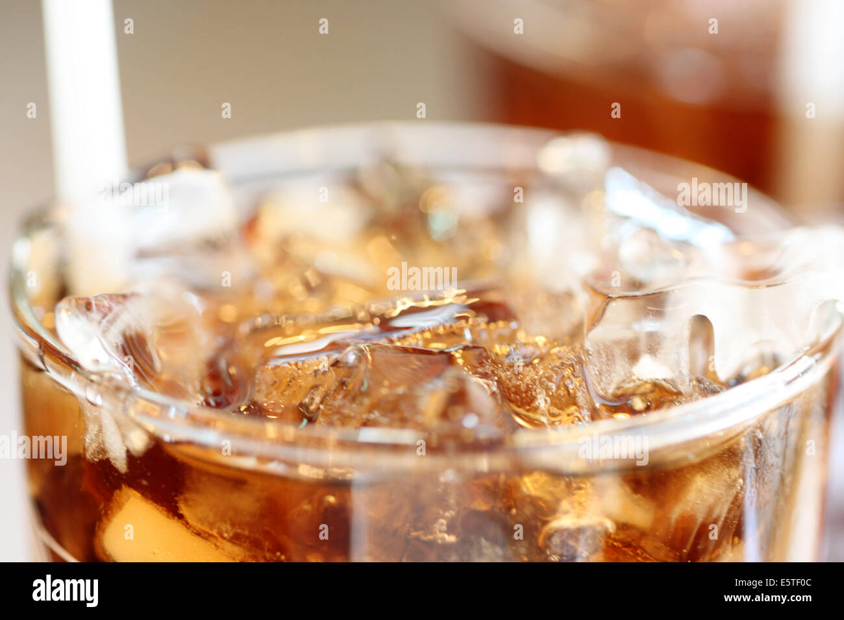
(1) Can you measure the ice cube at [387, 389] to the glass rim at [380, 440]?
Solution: They're about 1.8 cm apart.
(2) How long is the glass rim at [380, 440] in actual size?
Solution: Somewhere around 7.4 cm.
